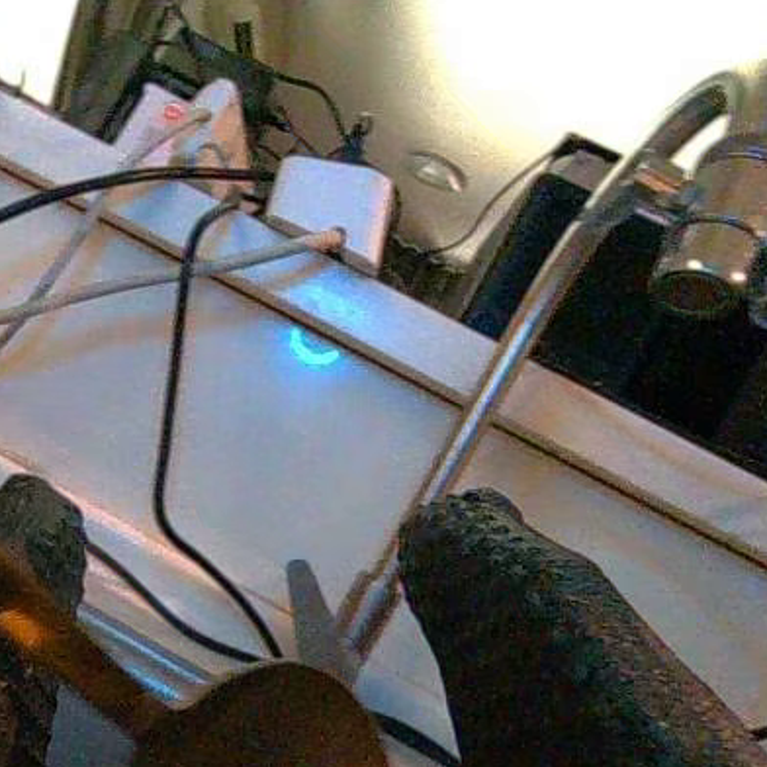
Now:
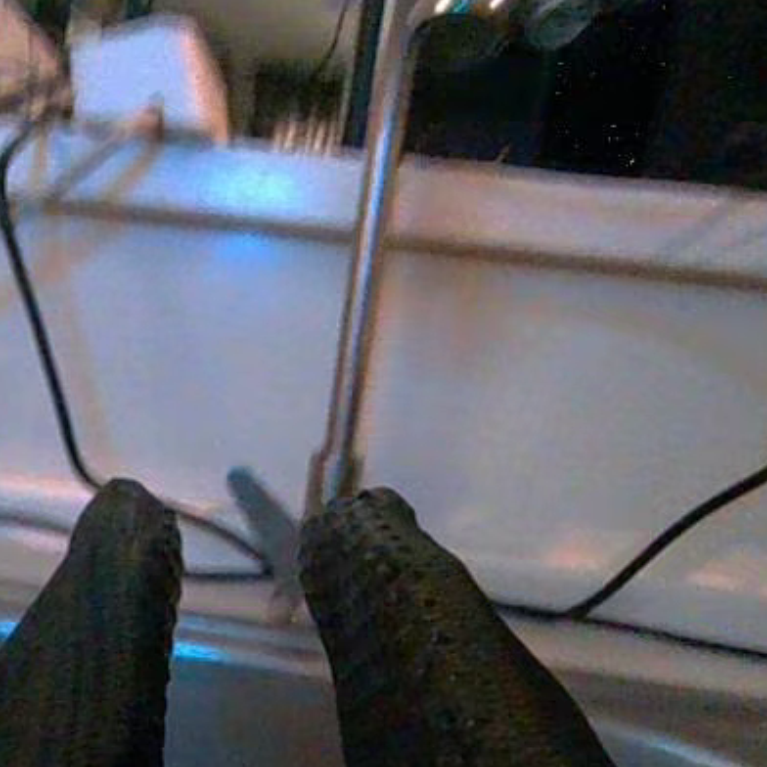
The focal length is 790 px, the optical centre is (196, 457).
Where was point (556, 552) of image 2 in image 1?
hidden
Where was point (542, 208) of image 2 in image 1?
[626, 440]
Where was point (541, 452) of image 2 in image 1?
hidden
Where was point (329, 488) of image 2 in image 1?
[367, 607]
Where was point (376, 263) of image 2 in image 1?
[479, 430]
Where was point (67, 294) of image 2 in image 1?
[192, 352]
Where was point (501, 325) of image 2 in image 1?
[553, 525]
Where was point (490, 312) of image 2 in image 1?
[547, 509]
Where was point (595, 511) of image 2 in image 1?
hidden
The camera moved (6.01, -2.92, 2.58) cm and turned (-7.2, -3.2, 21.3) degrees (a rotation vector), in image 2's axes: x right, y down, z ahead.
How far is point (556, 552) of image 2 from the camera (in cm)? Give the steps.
Match in image 1: hidden, so can't triangulate
Estimated depth ≈ 43.5 cm
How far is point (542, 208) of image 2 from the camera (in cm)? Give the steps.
Match in image 1: (626, 440)
Lens distortion: small
Without the rotation = (626, 440) rotated by (7.2, 3.2, -21.3) degrees = (638, 167)
Parallax in x = 638 - 542 = 96 px
Pixels from centre = 638 - 196 = 442 px
Depth = (focal length · move right - pixels from centre · move ahead) / parallax = (790 · 6.01 - 442 · 2.58) / 96 = (4747.9 - 1140.36) / 96 = 3607.54 / 96 = 37.6 cm
